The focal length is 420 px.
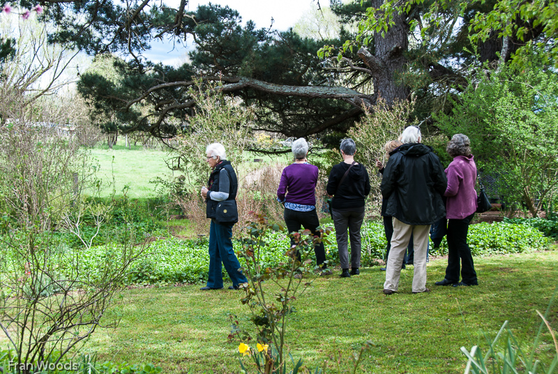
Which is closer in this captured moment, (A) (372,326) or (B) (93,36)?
(A) (372,326)

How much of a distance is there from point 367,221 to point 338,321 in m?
6.08

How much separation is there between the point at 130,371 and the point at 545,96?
10246mm

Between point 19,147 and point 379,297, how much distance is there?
6.13 meters

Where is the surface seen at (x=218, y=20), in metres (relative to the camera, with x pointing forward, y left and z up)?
(12.43, 1.79, 4.93)

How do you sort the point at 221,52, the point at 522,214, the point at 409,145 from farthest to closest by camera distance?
the point at 221,52
the point at 522,214
the point at 409,145

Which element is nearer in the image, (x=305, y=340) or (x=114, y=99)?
(x=305, y=340)

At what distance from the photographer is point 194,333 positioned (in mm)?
3834

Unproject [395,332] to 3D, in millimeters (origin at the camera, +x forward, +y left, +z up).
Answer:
(3629, -1011, -1258)

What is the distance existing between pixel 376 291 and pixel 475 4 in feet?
30.5

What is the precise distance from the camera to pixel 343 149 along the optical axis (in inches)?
225

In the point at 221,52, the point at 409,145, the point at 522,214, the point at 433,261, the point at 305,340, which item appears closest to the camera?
the point at 305,340

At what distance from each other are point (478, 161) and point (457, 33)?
397cm

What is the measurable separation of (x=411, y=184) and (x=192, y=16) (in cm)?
1055

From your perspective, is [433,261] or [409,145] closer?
[409,145]

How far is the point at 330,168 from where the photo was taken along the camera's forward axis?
12.9 m

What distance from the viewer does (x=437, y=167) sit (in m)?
4.68

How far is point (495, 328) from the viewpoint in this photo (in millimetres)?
3510

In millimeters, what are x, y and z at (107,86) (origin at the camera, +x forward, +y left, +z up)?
(13039, 5324, 3112)

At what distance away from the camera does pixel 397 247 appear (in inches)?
188

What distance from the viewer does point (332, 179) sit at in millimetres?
5676

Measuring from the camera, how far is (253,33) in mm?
12695

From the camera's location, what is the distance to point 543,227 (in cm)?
934
